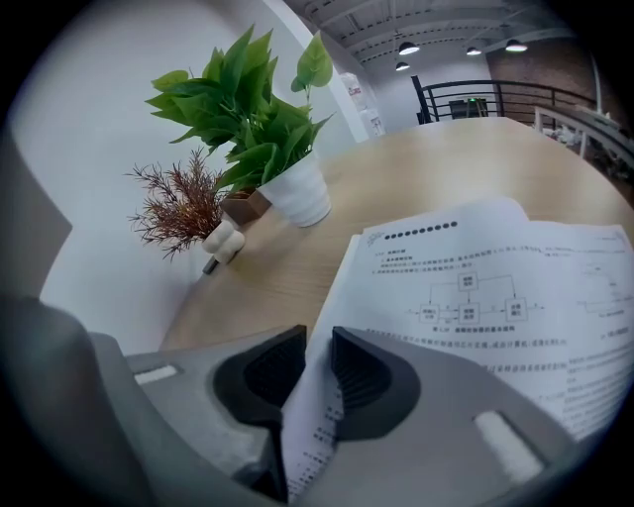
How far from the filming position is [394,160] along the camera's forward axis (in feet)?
0.871

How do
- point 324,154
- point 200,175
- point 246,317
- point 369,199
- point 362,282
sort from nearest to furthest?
1. point 362,282
2. point 246,317
3. point 369,199
4. point 200,175
5. point 324,154

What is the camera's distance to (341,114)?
81.8 cm

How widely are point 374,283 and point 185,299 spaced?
53.5 centimetres

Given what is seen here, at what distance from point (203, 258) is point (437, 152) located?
2.272 feet

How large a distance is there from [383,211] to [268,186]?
6.09 inches

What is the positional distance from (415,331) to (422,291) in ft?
0.102

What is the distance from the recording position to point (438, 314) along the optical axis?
0.271 feet

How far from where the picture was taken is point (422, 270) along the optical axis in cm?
11.0

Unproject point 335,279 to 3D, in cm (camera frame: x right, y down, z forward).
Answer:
(1.6, 2.9, 15.0)

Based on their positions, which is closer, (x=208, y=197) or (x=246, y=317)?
(x=246, y=317)

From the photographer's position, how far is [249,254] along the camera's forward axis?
0.995 feet

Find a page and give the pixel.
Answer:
(485, 286)

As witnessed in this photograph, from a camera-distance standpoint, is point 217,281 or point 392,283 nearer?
point 392,283

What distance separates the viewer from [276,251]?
0.251m

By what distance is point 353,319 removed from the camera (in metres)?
0.122

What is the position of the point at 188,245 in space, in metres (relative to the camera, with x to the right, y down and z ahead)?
(-0.301, -0.016, 0.279)

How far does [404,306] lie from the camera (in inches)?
3.93
